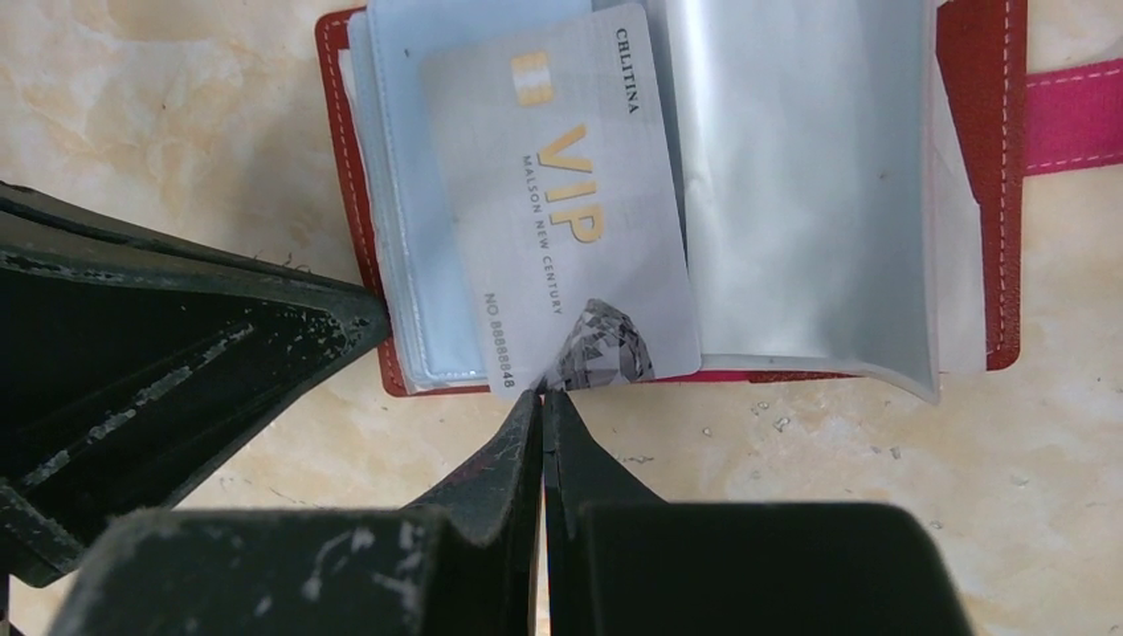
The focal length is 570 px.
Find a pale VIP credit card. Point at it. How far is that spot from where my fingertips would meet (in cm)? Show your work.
Where the fingertips would meet: at (546, 400), depth ≈ 14.9 cm
Pale VIP credit card: at (543, 96), depth ≈ 13.1 cm
Ahead = object depth − fingertip depth = 13.1 − 14.9 = -1.8 cm
Right of the fingertips ≈ 0.0 cm
Down from the fingertips ≈ -7.2 cm
Distance = √(ahead² + right² + down²) = √((-1.8)² + 0.0² + (-7.2)²) = 7.4 cm
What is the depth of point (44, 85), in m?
0.17
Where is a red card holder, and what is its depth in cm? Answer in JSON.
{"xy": [980, 27], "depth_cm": 11.5}
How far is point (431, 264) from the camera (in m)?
0.14
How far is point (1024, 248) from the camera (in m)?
0.13
